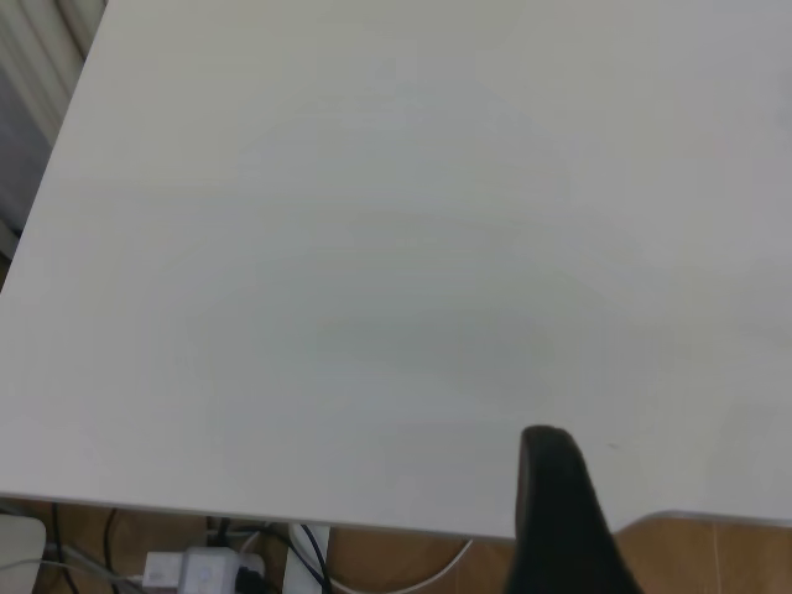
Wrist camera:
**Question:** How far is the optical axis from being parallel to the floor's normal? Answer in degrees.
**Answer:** 28

